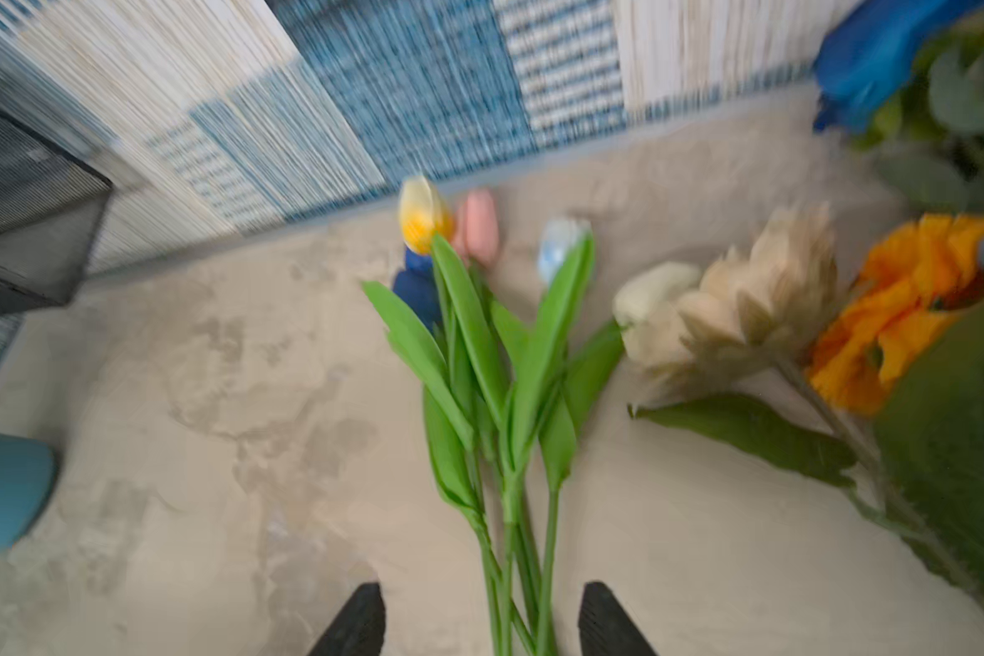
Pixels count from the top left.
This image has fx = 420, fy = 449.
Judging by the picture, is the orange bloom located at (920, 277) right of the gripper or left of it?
Right
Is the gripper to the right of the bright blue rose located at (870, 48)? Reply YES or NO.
NO
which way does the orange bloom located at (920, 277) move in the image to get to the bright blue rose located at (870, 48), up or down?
Up
